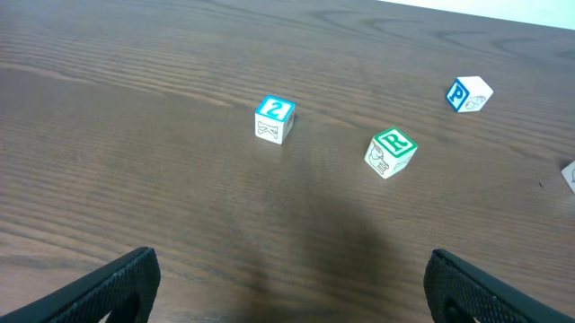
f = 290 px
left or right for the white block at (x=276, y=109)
Left
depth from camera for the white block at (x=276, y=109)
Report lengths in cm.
Roughly 26.6 cm
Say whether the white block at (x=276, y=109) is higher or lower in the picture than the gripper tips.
Higher
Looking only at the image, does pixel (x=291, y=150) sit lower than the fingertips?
No
